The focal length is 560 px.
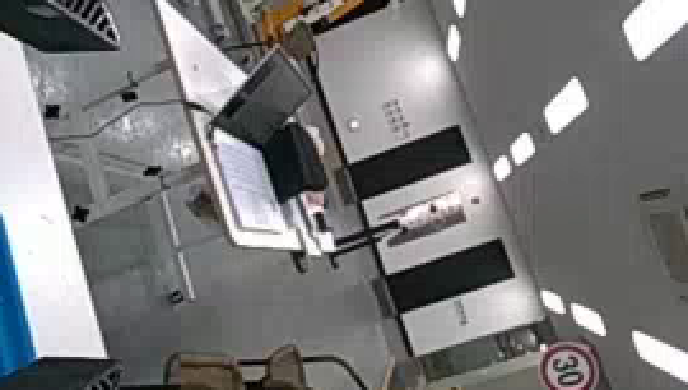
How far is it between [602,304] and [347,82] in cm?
442.3

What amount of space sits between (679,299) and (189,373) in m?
4.240

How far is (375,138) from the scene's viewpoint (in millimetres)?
8290

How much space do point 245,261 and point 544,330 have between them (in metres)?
7.018

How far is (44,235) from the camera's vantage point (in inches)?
18.56

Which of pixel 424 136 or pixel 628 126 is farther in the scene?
pixel 424 136

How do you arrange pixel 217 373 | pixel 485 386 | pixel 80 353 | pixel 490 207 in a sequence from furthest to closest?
pixel 490 207 → pixel 485 386 → pixel 217 373 → pixel 80 353

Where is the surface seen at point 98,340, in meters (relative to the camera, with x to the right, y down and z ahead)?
(-0.224, 0.132, 0.491)

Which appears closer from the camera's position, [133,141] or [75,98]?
[75,98]

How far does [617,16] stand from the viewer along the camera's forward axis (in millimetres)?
3730

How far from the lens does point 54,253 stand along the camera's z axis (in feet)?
1.560

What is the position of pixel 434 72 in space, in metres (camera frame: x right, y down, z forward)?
(1.302, -1.778, 8.126)

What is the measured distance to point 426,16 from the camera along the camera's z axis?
7981 millimetres

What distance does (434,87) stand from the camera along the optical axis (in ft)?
26.812

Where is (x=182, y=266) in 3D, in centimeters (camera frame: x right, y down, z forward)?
(-69.1, 30.5, 232.8)

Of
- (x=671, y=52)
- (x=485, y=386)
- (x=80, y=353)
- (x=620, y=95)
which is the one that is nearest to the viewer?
(x=80, y=353)

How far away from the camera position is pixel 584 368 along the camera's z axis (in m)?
4.540

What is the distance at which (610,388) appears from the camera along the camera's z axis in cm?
725.9

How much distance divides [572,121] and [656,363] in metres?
2.377

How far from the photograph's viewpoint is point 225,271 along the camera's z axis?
9.990ft

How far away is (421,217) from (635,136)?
477.1 centimetres

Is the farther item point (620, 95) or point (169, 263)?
point (620, 95)

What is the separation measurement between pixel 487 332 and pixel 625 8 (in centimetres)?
645.3
